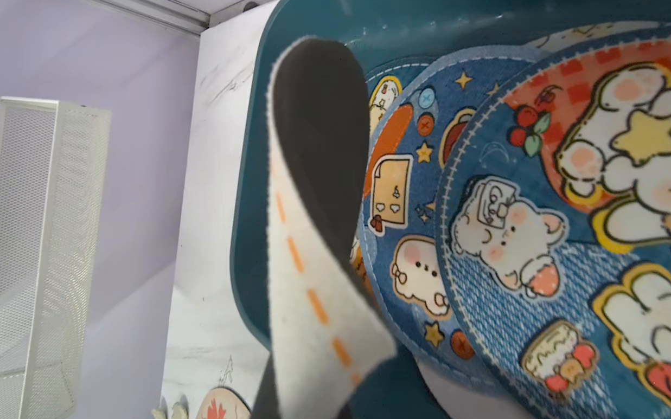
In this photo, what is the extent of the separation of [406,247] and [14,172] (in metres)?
0.458

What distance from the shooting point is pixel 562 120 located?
7.19 inches

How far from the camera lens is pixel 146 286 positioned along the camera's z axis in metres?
0.564

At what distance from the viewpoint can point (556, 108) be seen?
18.5 centimetres

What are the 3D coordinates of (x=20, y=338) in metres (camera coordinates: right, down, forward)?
(-0.393, 0.149, 0.436)

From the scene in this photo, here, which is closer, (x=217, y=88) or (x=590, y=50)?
(x=590, y=50)

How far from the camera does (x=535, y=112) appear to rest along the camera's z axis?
191mm

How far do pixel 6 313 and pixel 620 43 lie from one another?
61.5cm

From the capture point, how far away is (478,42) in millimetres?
233

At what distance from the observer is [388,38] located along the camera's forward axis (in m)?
0.277

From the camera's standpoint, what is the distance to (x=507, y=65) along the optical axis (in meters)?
0.204

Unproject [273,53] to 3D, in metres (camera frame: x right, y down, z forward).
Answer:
(-0.052, -0.120, 0.284)

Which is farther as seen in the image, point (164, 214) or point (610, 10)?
point (164, 214)

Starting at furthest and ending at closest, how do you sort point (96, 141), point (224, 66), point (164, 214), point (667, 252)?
1. point (164, 214)
2. point (224, 66)
3. point (96, 141)
4. point (667, 252)

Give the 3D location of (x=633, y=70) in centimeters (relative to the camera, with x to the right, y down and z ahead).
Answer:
(12.7, -5.7, 16.6)

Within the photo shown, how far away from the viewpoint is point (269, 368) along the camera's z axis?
84 millimetres

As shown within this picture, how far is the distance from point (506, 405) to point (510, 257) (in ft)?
0.225

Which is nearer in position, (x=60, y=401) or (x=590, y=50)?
(x=590, y=50)

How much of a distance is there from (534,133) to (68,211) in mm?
411

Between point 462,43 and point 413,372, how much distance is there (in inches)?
7.79

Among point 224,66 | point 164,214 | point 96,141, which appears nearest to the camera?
point 96,141

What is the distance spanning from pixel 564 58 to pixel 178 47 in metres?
0.524

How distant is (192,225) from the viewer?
1.696 ft
